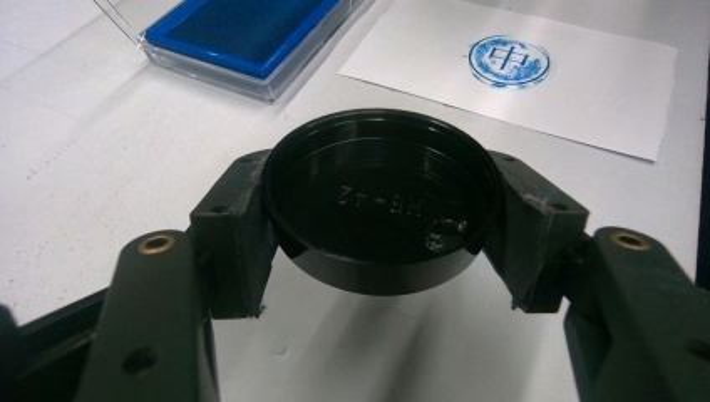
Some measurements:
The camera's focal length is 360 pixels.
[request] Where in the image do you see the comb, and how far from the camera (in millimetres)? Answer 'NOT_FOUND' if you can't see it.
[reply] NOT_FOUND
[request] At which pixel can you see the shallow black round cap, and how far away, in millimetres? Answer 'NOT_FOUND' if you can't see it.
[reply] 380,210, 84 mm
